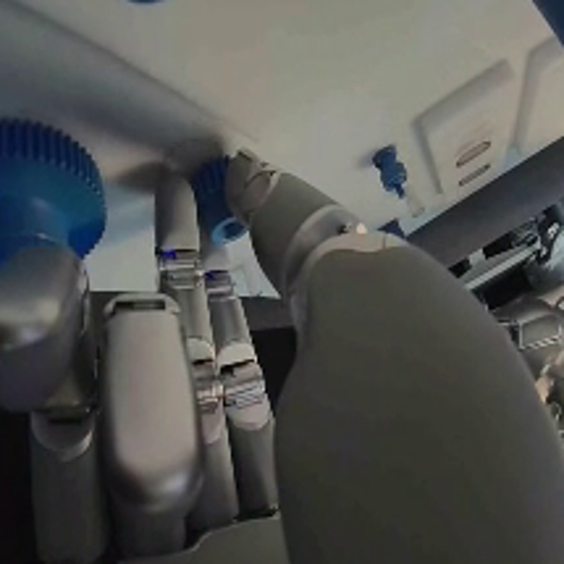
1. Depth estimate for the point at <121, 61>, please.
Approximately 78 mm
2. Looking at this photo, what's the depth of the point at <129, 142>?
Approximately 104 mm
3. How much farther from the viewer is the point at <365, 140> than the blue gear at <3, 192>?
Approximately 82 mm
